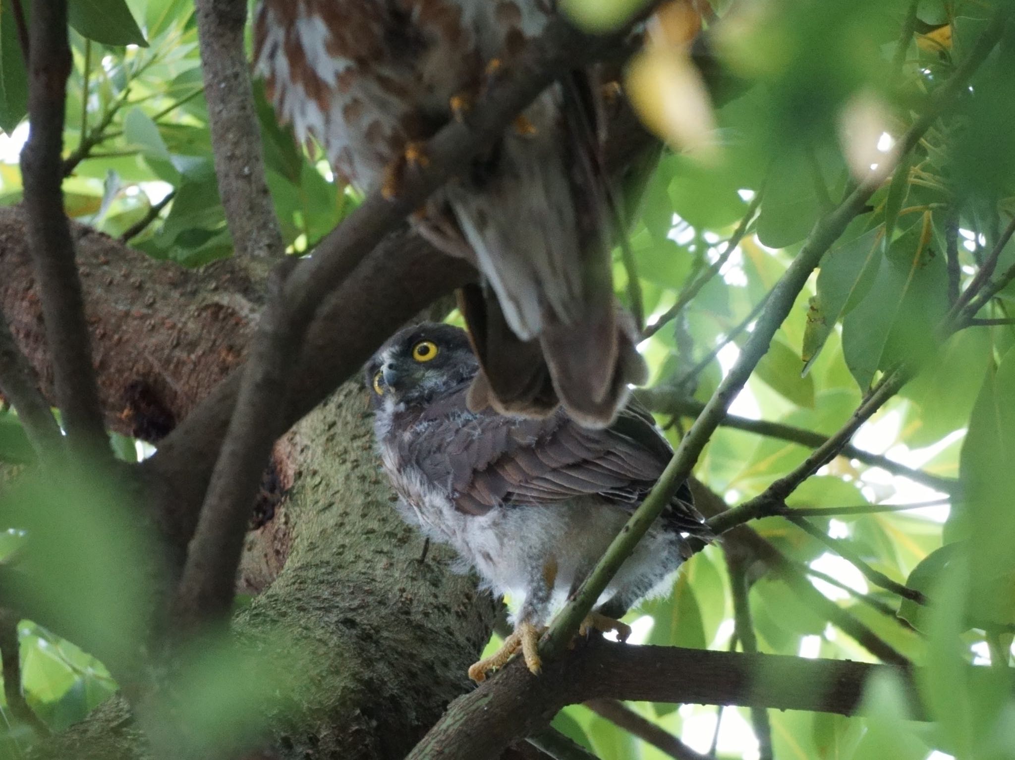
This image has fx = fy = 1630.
What's the depth of the slender green branch located at 759,347 in this frame, in centimeters?
=> 85.9 centimeters
